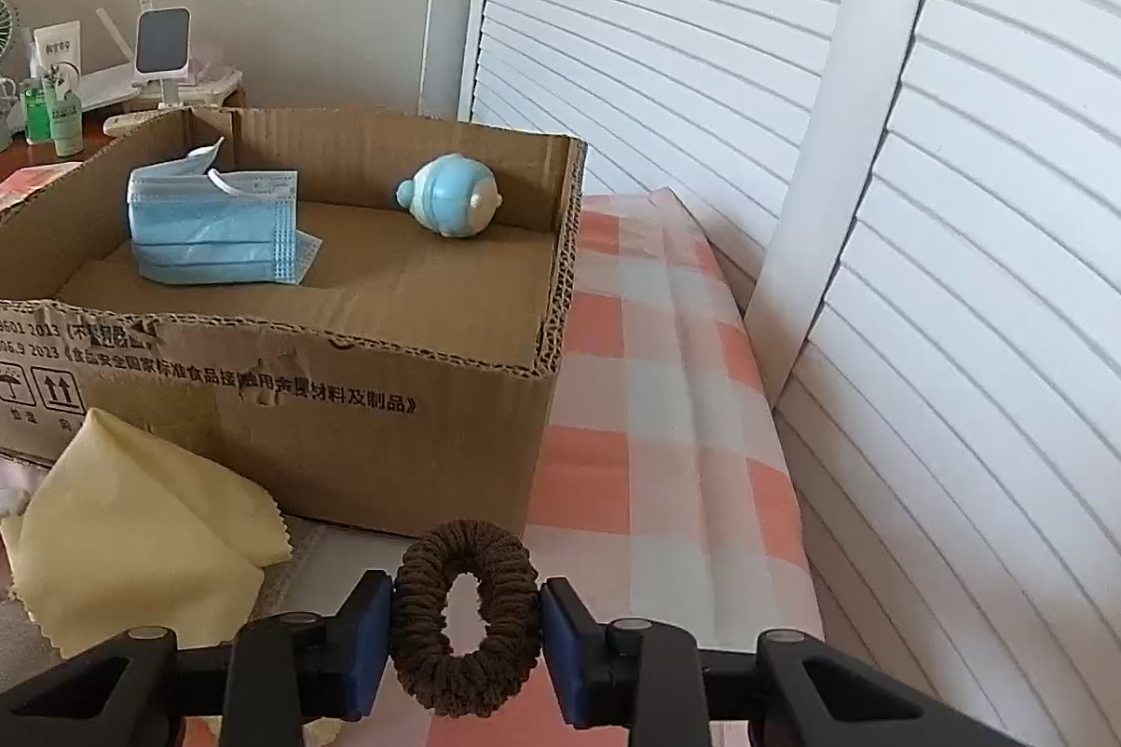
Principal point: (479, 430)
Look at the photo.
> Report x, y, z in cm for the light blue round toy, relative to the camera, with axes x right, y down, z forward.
-0.9, -12.5, 35.7
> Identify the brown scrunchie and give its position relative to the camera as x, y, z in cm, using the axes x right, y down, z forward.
-0.3, 4.8, 12.4
